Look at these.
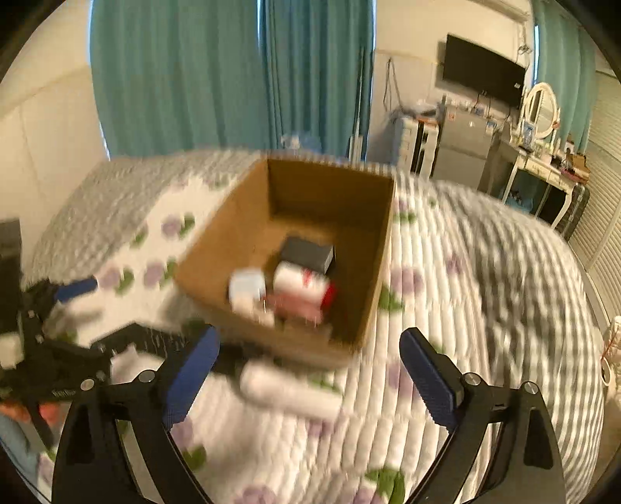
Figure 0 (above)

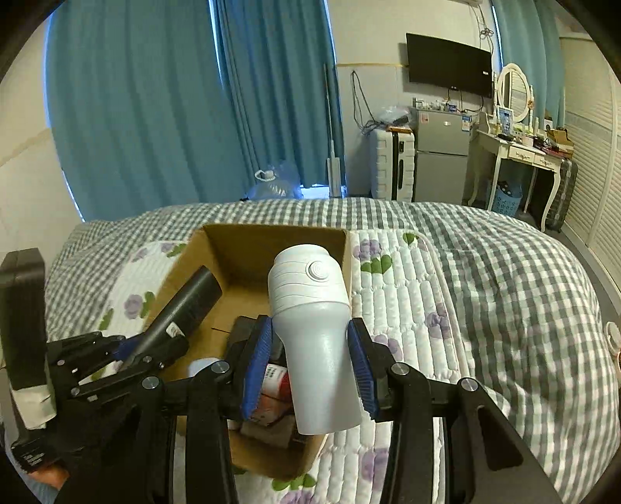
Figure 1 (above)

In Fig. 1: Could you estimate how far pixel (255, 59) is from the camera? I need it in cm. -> About 144.9 centimetres
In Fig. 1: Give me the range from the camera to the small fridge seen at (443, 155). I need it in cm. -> About 133.3 centimetres
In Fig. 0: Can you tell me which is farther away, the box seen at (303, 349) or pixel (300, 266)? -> Pixel (300, 266)
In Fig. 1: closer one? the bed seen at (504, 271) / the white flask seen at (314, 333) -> The white flask
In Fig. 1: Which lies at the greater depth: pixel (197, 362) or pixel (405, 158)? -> Pixel (405, 158)
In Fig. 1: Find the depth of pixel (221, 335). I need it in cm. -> About 29.2 centimetres
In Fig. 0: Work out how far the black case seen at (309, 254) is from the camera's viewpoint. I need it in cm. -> About 29.4 centimetres
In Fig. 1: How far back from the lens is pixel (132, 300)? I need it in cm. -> About 32.9 centimetres
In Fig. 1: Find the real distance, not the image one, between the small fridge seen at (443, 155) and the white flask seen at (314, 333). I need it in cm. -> About 169.6 centimetres
